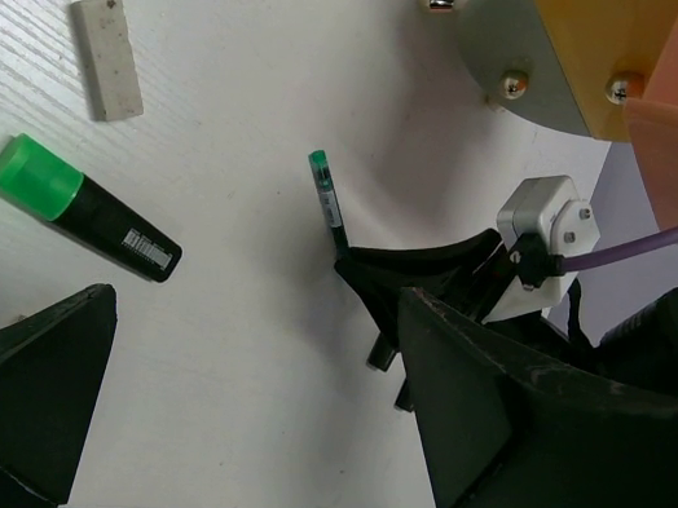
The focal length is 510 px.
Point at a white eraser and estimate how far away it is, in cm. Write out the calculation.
Position in the image: (98, 21)
Edge pixels: (83, 63), (132, 53)
Apparent span = √((132 - 83)² + (63 - 53)²) = 50 px
Physical span ≈ 2.3 cm
Depth = focal length × physical span / apparent span = 510 × 2.3 / 50 = 23.5 cm
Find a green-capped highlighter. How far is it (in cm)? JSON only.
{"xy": [27, 173], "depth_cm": 21.8}
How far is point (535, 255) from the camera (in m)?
0.254
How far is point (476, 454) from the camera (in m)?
0.092
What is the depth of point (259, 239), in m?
0.338
